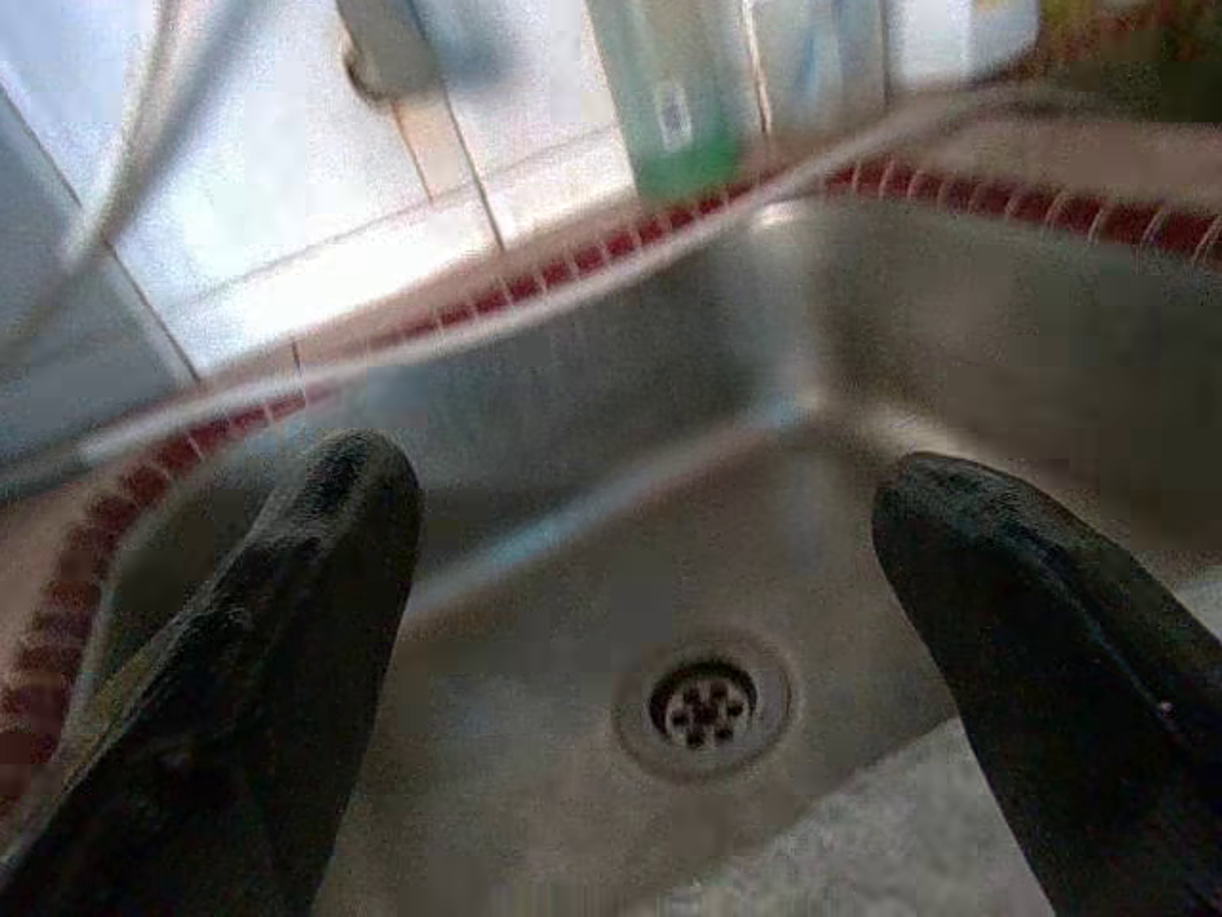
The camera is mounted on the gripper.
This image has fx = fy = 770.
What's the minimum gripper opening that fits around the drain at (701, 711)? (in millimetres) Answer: 79 mm
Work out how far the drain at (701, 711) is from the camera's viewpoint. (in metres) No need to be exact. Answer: 0.35 m
